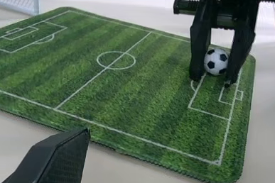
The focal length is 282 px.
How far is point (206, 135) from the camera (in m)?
0.18
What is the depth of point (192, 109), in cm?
20.8
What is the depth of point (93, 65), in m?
0.24
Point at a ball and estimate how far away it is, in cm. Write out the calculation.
Position in the image: (216, 61)
Edge pixels: (215, 48), (215, 75)
Apparent size = 75 - 48 = 27 px
Actual size: about 2.5 cm
Depth = focal length * actual size / apparent size = 282 * 2.5 / 27 = 26.1 cm
